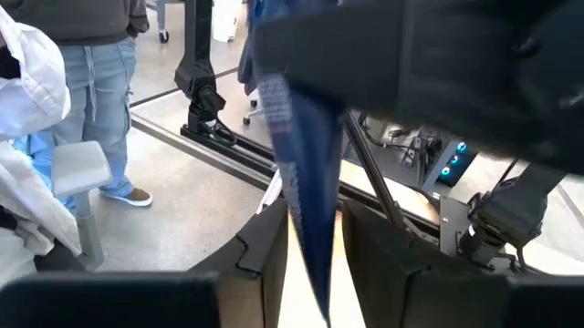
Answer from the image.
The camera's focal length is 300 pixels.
From where the picture was taken, the point at (201, 117) is about 64 centimetres away.
From the viewpoint of this photo, the point at (151, 103) is 246 centimetres away.
Ranking the point at (284, 302) and the point at (121, 210) by depth, the farther comes out as the point at (121, 210).
The depth at the point at (346, 66) is 7 centimetres.
